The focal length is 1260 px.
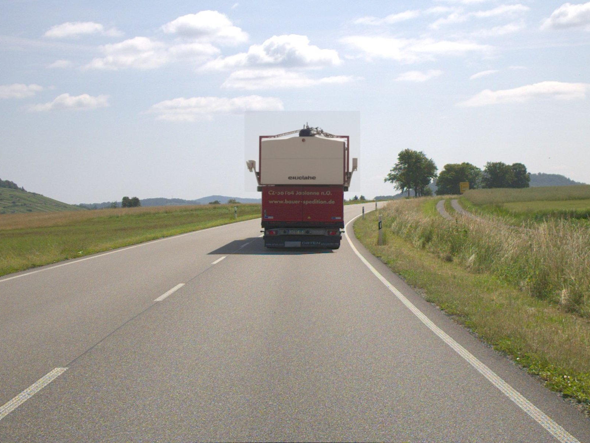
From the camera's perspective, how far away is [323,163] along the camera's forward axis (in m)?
38.2

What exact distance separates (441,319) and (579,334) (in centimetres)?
234

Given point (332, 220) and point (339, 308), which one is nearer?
point (339, 308)

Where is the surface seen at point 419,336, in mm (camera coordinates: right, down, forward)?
(1426, 1314, 14506)

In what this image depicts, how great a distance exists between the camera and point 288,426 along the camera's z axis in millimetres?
8564

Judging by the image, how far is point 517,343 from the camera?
536 inches

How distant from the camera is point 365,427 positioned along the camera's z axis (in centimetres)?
865

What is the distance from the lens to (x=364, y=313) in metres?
17.5

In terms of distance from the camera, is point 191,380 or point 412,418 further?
point 191,380

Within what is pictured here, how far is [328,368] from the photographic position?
1163 cm

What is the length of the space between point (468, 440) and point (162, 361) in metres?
4.56

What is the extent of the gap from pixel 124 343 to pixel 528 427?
6.07 m

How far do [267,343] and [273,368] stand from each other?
208 cm

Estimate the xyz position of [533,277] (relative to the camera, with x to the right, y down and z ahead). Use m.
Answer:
(4.36, 1.02, 23.15)

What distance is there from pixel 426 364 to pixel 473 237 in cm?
2256

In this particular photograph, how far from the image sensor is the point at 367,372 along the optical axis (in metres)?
11.4

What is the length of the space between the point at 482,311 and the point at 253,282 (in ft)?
23.7

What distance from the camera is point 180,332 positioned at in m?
14.6

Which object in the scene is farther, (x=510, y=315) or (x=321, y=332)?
(x=510, y=315)

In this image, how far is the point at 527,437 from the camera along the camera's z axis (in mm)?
8346

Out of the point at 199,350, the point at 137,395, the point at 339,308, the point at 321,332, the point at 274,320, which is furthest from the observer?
the point at 339,308

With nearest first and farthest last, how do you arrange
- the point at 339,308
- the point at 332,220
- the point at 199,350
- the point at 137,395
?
1. the point at 137,395
2. the point at 199,350
3. the point at 339,308
4. the point at 332,220

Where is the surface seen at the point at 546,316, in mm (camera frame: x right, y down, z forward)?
(3308, 1239, 16653)
